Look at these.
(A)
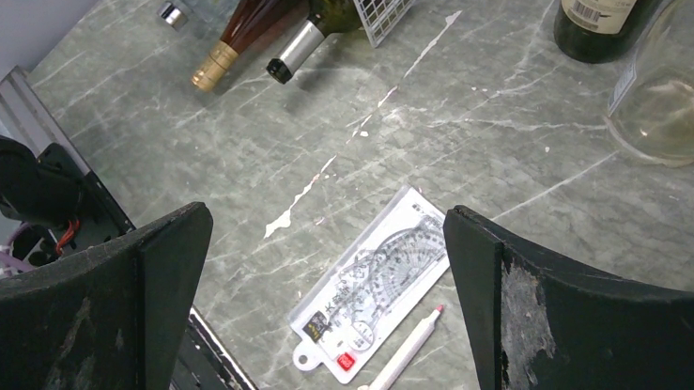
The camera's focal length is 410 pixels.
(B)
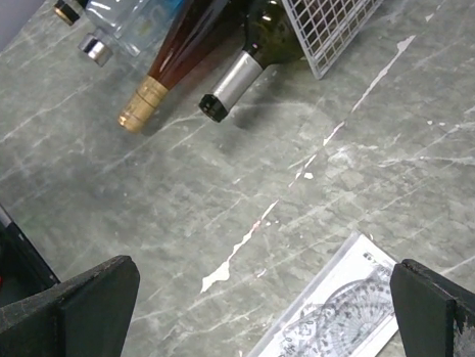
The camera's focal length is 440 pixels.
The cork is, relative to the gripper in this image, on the left.
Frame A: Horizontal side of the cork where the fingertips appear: right
